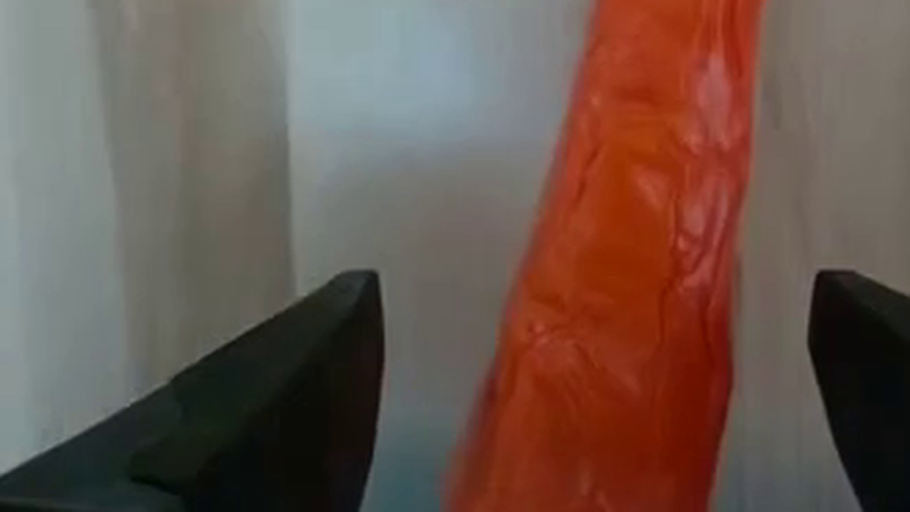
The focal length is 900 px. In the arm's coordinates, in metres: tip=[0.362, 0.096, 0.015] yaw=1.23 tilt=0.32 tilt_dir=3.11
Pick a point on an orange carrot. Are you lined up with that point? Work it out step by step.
Orange carrot: at (651, 181)
Where the gripper would land: (598, 318)
Offset right in the image ~ 0.006 m
Offset up in the image ~ 0.018 m
Image right, in the arm's axes = (cos(yaw), sin(yaw)) = (cos(1.23), sin(1.23)) = (0.334, 0.942)
Image up, in the arm's axes = (-sin(yaw), cos(yaw)) = (-0.942, 0.334)
Move = offset right * image right + offset up * image up = 0.006 * (0.334, 0.942) + 0.018 * (-0.942, 0.334) = (-0.015, 0.012) m
Goal = tip + move = (0.362, 0.096) + (-0.015, 0.012) = (0.347, 0.108) m
Distance to move = sqrt((-0.015)**2 + 0.012**2) = 0.019 m
Lined up (within 0.02 m)? 0.019 < 0.02, so yes
